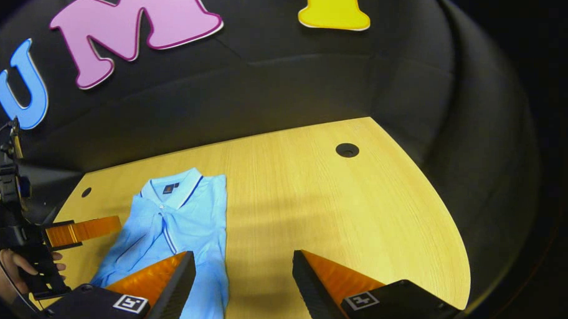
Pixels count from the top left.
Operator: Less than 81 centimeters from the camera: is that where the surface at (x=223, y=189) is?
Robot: Yep
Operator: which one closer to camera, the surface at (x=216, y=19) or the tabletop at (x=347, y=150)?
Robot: The surface at (x=216, y=19)
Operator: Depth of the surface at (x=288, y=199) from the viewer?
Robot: 35.7 centimeters
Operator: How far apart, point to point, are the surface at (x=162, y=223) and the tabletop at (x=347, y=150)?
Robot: 43.5 centimeters
